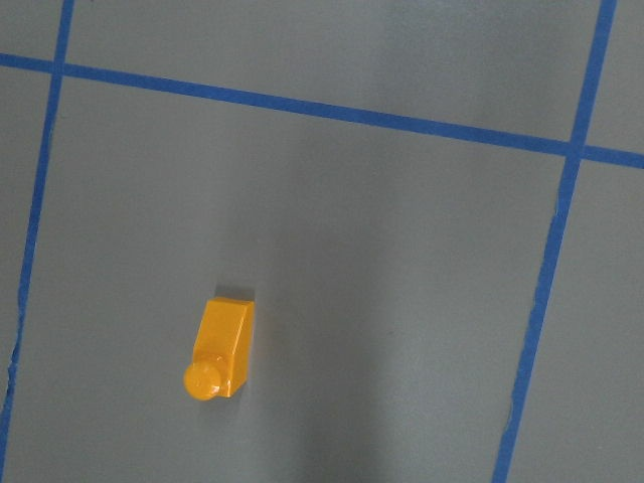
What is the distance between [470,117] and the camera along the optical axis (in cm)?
33.2

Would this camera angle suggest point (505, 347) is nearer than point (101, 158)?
Yes

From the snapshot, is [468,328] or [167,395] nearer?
[468,328]

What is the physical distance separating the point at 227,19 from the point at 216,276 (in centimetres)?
19.7

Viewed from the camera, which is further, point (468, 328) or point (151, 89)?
point (151, 89)

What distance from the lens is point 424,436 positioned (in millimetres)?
347

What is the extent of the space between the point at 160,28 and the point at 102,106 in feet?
0.253

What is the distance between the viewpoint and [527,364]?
13.15 inches

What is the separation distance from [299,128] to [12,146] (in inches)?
9.58

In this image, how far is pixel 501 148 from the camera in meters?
0.330

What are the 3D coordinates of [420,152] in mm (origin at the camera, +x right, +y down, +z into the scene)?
(70, -64, 338)

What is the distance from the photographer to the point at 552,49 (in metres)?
0.322

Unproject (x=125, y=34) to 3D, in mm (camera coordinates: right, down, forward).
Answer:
(-157, -162, 367)

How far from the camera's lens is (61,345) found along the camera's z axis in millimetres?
387

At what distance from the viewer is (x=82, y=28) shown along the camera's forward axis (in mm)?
373

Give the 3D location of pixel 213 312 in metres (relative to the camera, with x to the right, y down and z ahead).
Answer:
(-0.081, 0.054, 0.344)

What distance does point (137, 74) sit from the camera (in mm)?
367

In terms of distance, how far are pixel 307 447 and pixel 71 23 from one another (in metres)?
0.386

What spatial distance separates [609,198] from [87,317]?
1.337ft

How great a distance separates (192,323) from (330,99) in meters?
0.204

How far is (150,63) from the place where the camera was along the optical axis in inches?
14.39
